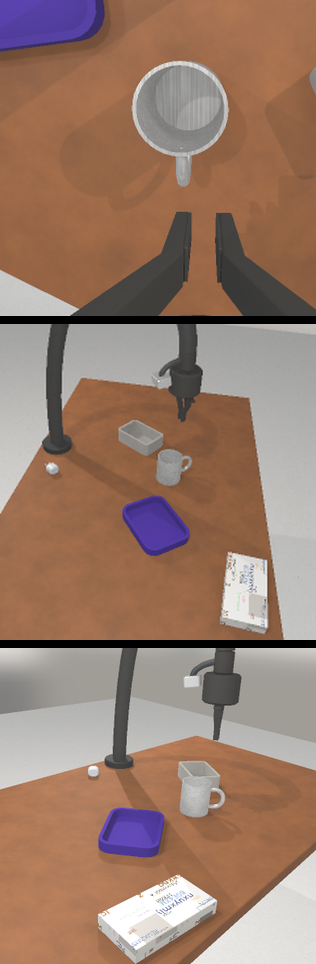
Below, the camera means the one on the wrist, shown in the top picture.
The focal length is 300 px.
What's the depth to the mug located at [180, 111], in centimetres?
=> Its depth is about 29.0cm.
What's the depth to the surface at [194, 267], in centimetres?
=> Its depth is about 34.7cm.
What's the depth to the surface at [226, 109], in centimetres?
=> Its depth is about 20.9cm.
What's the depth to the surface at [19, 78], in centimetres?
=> Its depth is about 31.3cm.
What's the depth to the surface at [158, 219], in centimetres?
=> Its depth is about 33.6cm.
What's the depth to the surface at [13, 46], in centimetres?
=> Its depth is about 28.1cm.
